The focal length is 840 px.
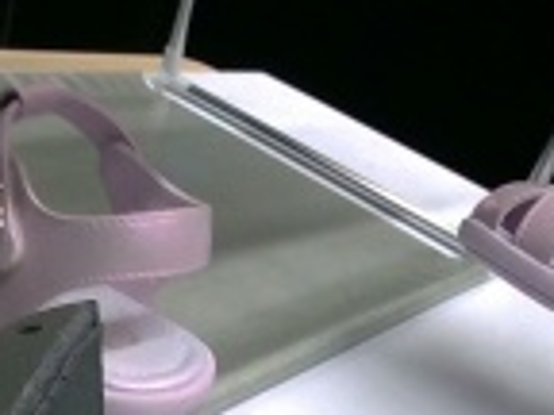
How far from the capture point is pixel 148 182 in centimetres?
26.4

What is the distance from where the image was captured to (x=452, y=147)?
1.300 m

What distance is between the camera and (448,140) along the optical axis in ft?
4.282

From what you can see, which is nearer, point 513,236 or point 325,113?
point 513,236

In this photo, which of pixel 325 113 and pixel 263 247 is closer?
pixel 263 247

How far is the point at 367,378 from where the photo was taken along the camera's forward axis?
12.31 inches

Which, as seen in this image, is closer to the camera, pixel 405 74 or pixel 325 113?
pixel 325 113

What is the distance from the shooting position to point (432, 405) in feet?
1.010

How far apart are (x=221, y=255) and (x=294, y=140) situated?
7.61 inches

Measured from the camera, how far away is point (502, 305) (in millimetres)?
415

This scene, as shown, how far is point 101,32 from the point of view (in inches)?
74.75

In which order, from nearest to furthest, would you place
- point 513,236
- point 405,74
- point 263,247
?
point 513,236
point 263,247
point 405,74

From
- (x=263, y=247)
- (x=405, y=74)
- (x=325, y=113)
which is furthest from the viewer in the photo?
(x=405, y=74)

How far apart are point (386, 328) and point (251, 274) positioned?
0.062m

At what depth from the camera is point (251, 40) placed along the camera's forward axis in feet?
5.088

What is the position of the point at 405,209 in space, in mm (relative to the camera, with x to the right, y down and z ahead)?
(75, 2, 486)

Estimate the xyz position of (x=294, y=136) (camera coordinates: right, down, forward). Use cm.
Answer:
(1.1, -4.6, 55.9)

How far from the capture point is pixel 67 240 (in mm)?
216

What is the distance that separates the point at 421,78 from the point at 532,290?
1080 millimetres

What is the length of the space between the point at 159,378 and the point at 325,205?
0.240 meters

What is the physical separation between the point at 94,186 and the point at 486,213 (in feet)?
0.601

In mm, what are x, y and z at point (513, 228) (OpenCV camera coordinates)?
(82, 8, 288)
